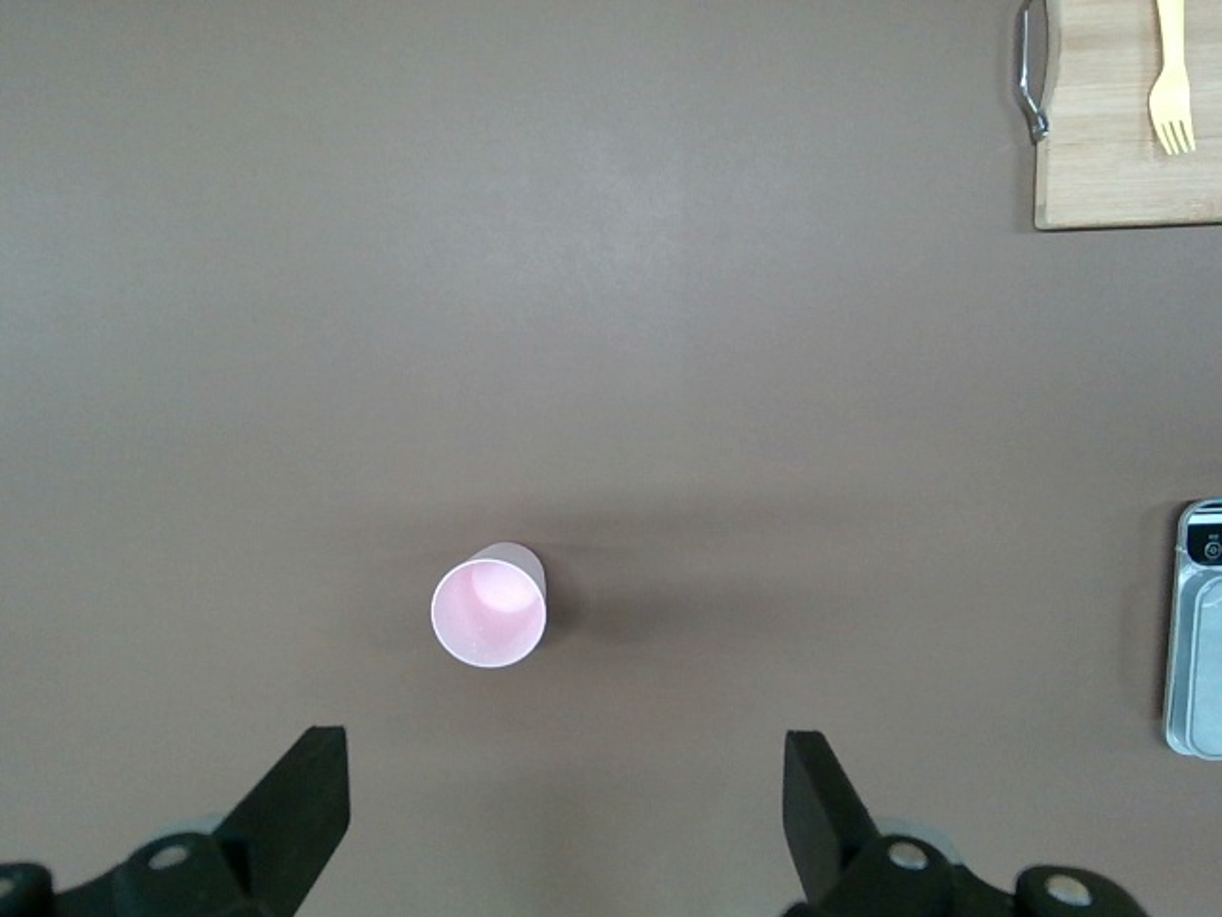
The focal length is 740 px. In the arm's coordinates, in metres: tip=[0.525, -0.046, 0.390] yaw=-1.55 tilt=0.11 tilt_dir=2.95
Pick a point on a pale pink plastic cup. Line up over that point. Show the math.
Pale pink plastic cup: pixel (489, 602)
Spot straight below the gripper: (615, 447)
Offset right in the image: about -0.099 m
Offset up in the image: about -0.119 m
Image right, in the arm's axes = (cos(yaw), sin(yaw)) = (cos(-1.55), sin(-1.55)) = (0.021, -1.000)
Image up, in the arm's axes = (-sin(yaw), cos(yaw)) = (1.000, 0.021)
Move = offset right * image right + offset up * image up = -0.099 * (0.021, -1.000) + (-0.119) * (1.000, 0.021) = (-0.121, 0.097) m
Goal = tip + move = (0.525, -0.046) + (-0.121, 0.097) = (0.404, 0.051) m
Length of the move = sqrt((-0.121)^2 + 0.097^2) = 0.155 m
Lined up before moving (within 0.02 m)? 0.155 >= 0.02, so no
